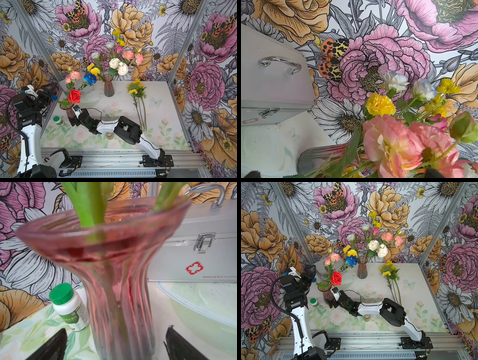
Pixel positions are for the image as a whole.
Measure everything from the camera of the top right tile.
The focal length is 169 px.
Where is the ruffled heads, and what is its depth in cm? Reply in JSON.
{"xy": [379, 104], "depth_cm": 38.2}
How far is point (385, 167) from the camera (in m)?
0.17
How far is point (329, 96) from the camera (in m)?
0.65
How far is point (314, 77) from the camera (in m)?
0.60
